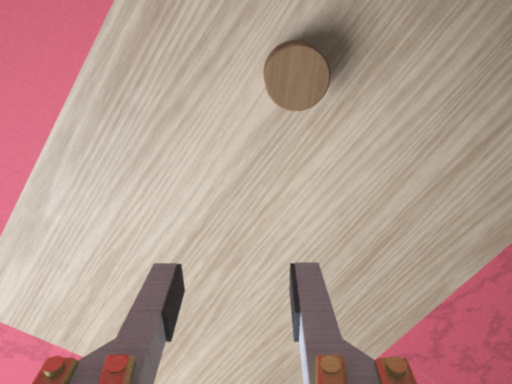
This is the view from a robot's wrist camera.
gap fingertips the cylinder (m)	0.130
the surface at x=458, y=182 distance along gripper axis (m)	0.146
the surface at x=458, y=182 side-to-side offset relative to the gripper (m)	0.147 to the right
left/right shift for the surface at x=17, y=248 (m)	0.177 to the left
fingertips → the surface at x=407, y=205 (m)	0.191
